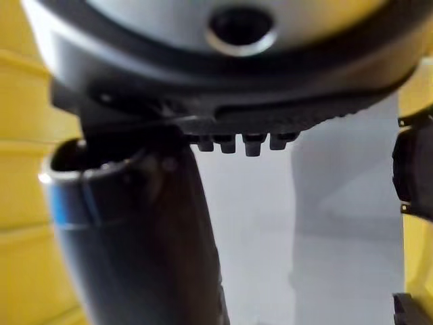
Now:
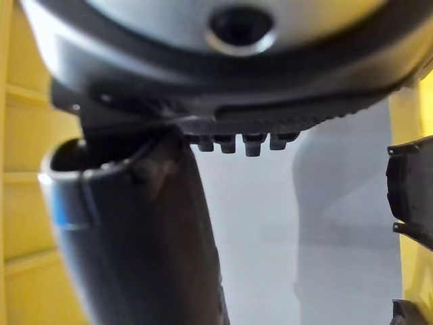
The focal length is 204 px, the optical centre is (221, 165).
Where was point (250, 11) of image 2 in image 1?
on the gripper
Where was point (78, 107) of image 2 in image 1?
on the gripper
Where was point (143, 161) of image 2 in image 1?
on the gripper
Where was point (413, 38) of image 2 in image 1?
moved
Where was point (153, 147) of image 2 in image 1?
on the gripper
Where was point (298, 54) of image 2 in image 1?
on the gripper
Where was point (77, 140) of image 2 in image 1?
on the gripper
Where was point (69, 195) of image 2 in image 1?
on the gripper
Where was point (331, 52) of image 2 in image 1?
on the gripper
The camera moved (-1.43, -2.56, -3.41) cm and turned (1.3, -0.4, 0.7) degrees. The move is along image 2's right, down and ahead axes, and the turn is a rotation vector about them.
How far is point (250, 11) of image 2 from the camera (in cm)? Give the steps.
Match in image 1: it moves with the camera, so can't triangulate
Depth ≈ 4.5 cm
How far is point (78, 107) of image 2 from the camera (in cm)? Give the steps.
Match in image 1: it moves with the camera, so can't triangulate
Depth ≈ 5.4 cm
